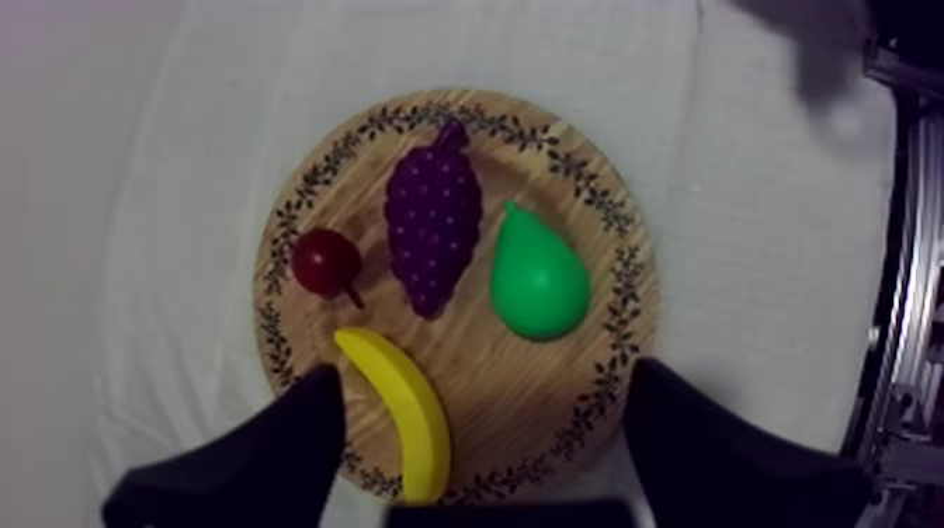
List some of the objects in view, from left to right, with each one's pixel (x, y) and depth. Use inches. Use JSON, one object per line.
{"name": "red toy cherry", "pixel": [323, 261], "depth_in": 15.7}
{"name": "yellow toy banana", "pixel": [417, 413], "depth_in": 14.5}
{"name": "purple toy grapes", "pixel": [433, 205], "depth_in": 14.4}
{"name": "round wooden plate", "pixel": [523, 416], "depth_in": 15.2}
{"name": "green toy pear", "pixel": [541, 289], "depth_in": 13.1}

